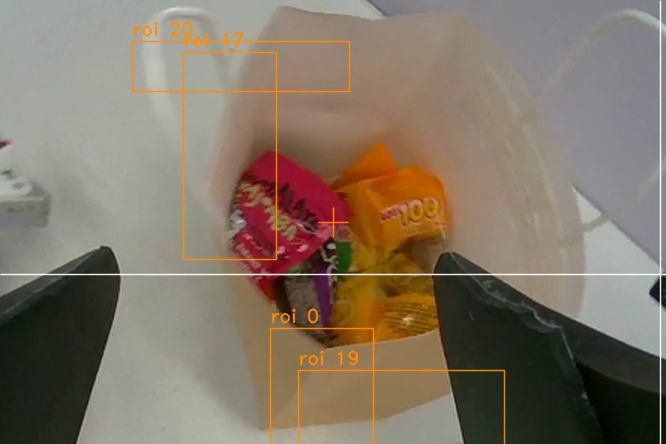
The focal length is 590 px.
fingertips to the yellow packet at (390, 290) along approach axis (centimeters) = 13.3
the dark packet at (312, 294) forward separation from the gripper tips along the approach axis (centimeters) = 12.5
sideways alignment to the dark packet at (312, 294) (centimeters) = right 1.4
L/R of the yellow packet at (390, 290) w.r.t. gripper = right
